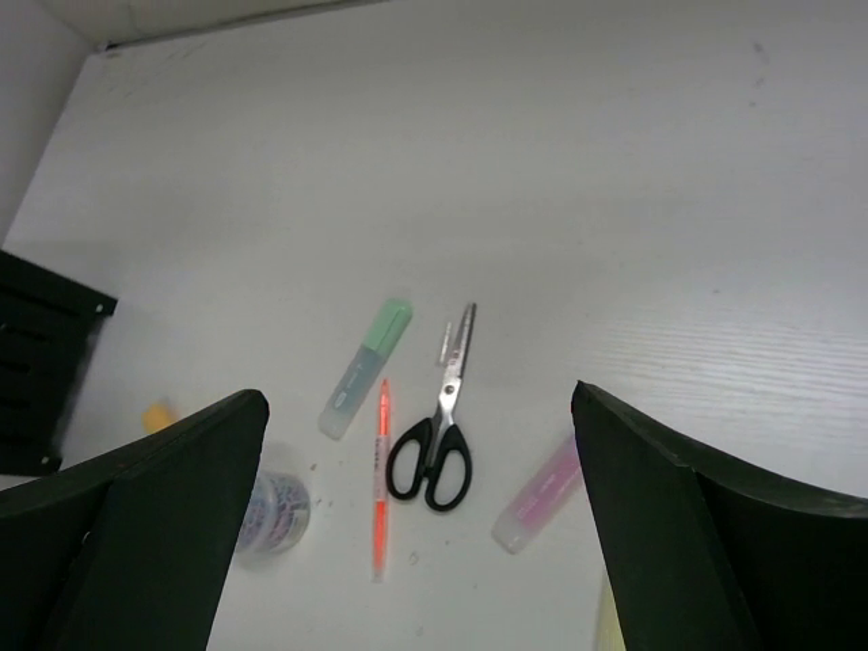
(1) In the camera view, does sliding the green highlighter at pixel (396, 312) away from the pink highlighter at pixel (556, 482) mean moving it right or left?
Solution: Left.
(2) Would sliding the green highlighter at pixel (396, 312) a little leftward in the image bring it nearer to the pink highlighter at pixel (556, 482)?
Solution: No.
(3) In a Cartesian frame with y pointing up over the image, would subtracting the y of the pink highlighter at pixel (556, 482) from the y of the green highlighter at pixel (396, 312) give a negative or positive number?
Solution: Positive.
